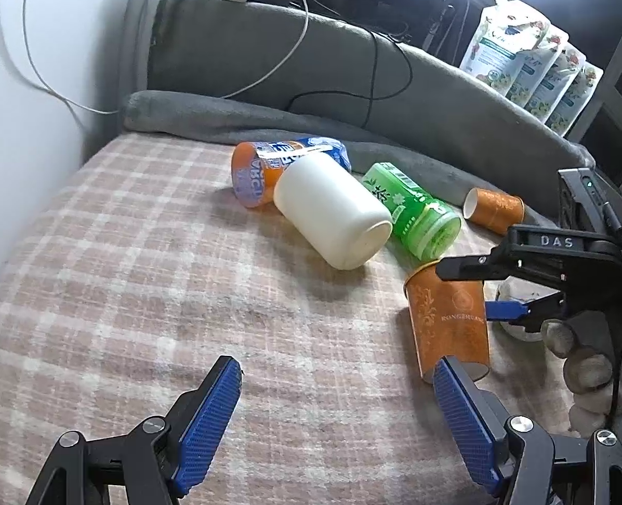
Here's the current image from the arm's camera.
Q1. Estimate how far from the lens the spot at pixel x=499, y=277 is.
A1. 18.5 centimetres

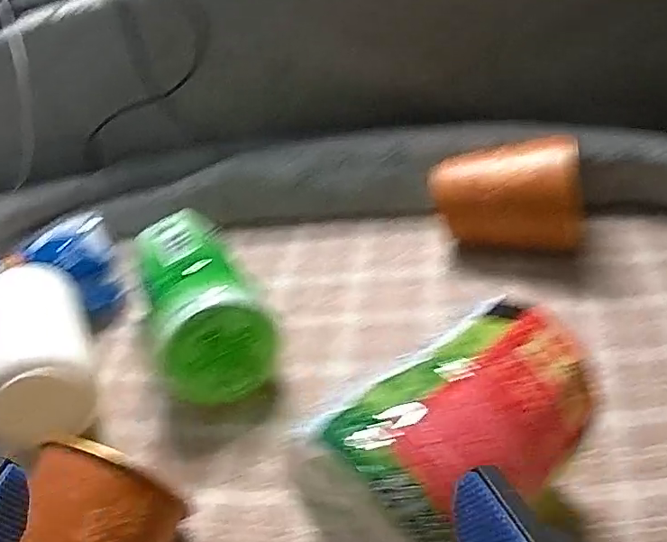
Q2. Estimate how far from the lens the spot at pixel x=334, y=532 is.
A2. 17.5 centimetres

